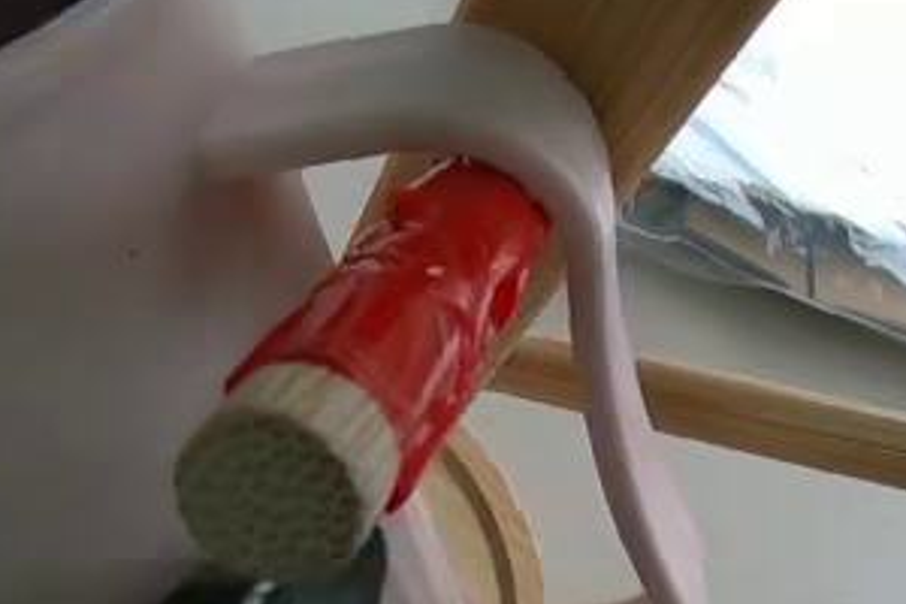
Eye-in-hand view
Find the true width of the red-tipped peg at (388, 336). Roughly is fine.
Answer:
Approximately 0.01 m.
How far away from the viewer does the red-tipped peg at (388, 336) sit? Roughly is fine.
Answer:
Approximately 0.07 m.
